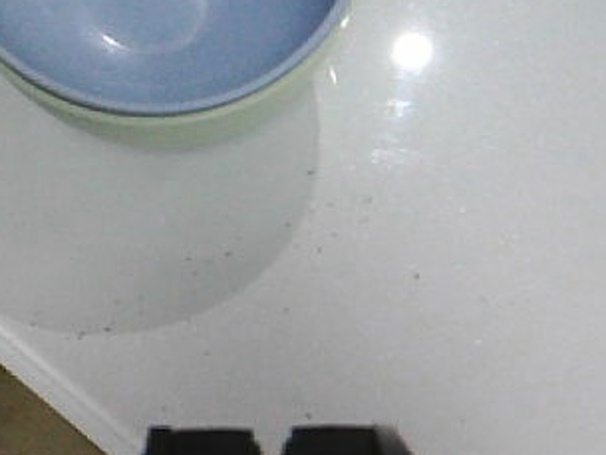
Query: The spot at pixel (267,181) is how far from the camera?
Result: 0.350 m
Query: Can you measure the spot at pixel (424,110) to the spot at pixel (263,398)?
Result: 0.123 m
Query: Where along the depth axis is the spot at pixel (567,269), counting from the camera?
Result: 0.344 m
Query: Work out how far the spot at pixel (424,110) is from the camera's viewpoint.
Result: 0.365 m
Query: Give me the direct distance from the spot at pixel (28,116) to the spot at pixel (567,269).
Result: 0.200 m
Query: How far does the spot at pixel (28,116) lie from the point of view of this shot?
Result: 0.355 m
Query: Is the spot at pixel (533,289) at less than 0.7 m from the camera? Return a boolean.
Result: true
Query: i need the depth for the spot at pixel (263,398)
Result: 0.321 m
